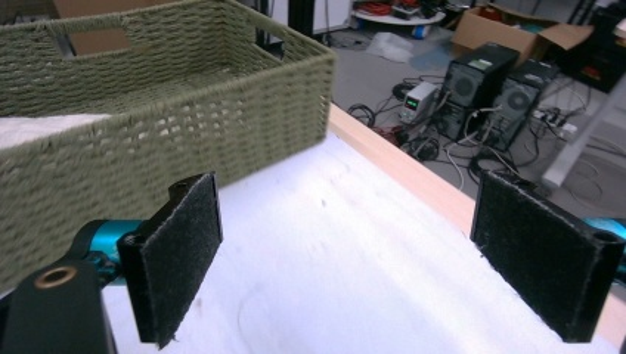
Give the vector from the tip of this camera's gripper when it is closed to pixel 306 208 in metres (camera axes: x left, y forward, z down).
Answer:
(0.016, 0.229, 0.028)

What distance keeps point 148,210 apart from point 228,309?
126 mm

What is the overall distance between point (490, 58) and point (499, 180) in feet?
5.356

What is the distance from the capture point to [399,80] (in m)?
2.038

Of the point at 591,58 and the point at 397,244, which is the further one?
the point at 591,58

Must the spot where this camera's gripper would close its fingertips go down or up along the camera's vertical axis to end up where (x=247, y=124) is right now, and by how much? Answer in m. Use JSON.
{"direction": "up", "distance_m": 0.059}

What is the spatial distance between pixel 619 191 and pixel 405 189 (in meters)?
1.566

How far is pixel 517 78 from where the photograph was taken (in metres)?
1.350

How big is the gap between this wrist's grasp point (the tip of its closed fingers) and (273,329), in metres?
0.181

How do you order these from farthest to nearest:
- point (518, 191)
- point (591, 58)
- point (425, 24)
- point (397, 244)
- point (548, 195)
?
1. point (425, 24)
2. point (591, 58)
3. point (548, 195)
4. point (397, 244)
5. point (518, 191)

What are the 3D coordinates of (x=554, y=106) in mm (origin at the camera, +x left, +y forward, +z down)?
(-1366, 1800, -394)

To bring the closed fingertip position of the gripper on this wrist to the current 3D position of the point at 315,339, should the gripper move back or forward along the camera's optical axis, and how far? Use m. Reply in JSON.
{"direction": "forward", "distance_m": 0.132}

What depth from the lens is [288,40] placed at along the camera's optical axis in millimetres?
394

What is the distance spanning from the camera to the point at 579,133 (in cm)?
143.8

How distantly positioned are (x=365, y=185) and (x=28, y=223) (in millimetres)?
306

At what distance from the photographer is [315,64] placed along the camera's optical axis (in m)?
0.335

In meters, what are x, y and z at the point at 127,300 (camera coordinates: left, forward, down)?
(0.150, 0.258, 0.100)

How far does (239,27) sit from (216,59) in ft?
0.282

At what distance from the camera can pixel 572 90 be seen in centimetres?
199.4

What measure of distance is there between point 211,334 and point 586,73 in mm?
2745

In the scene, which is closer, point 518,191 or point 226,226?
point 518,191

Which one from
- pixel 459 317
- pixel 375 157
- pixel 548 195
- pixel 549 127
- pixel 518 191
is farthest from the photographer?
pixel 549 127

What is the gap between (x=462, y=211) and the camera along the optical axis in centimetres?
35.8

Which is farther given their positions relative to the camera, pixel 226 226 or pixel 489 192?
pixel 226 226

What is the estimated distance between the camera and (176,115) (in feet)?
0.887

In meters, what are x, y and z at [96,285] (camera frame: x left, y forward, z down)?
(0.036, 0.054, 0.018)

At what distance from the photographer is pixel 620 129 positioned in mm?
1740
